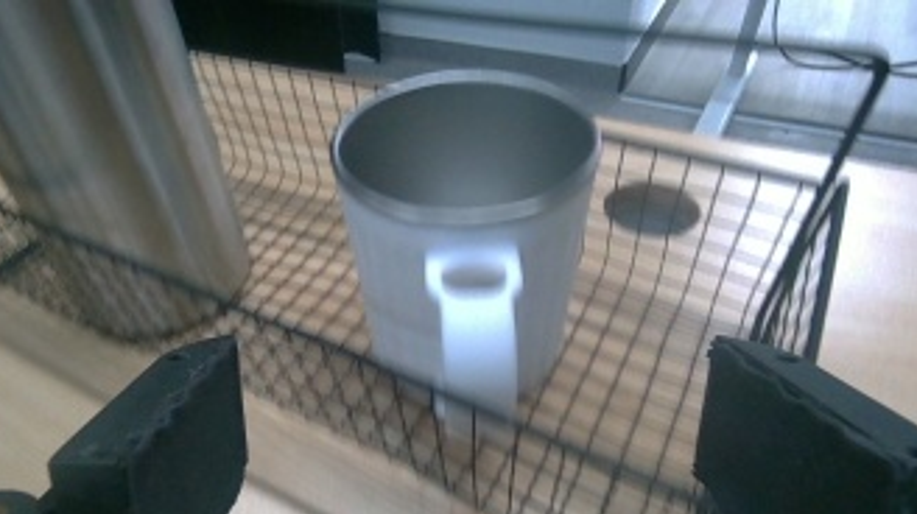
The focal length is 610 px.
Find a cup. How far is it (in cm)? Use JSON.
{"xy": [465, 152], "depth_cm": 24.1}
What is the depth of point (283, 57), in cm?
144.7
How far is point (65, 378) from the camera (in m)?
0.279
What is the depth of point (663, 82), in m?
1.647
